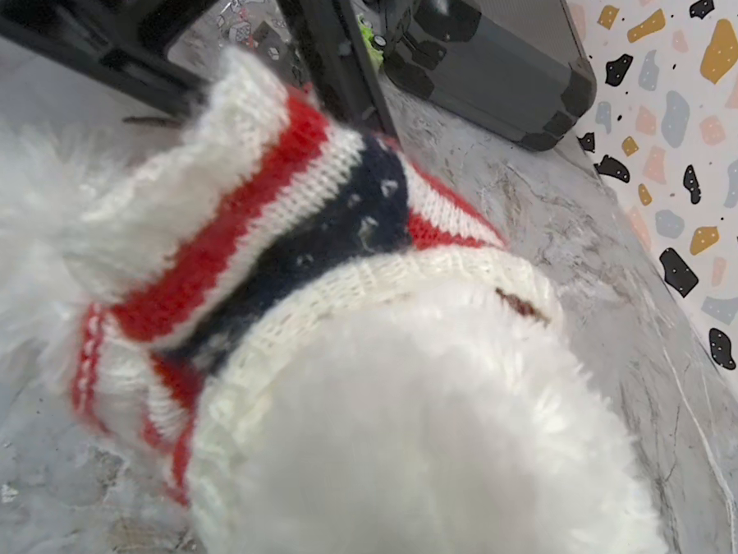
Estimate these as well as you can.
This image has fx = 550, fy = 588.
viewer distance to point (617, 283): 0.550 meters
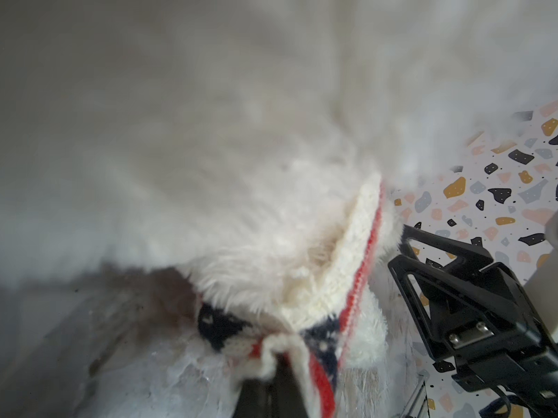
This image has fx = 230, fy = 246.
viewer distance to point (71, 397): 0.081 meters
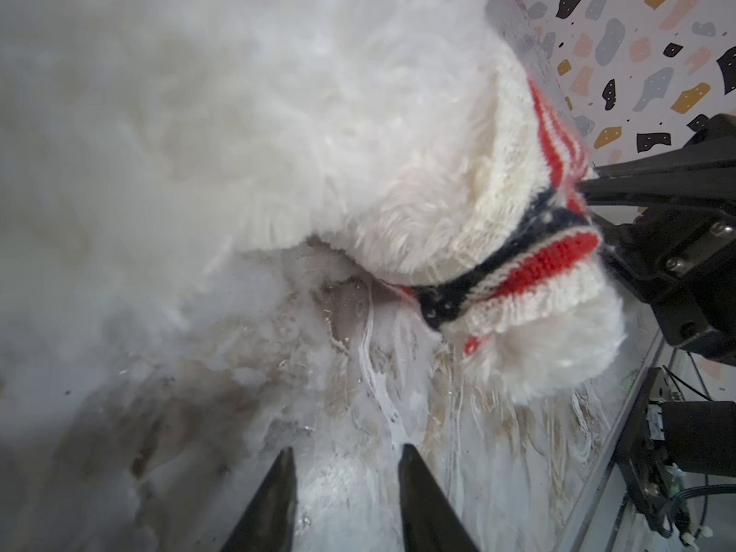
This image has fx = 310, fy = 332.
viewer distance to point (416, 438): 0.160 meters
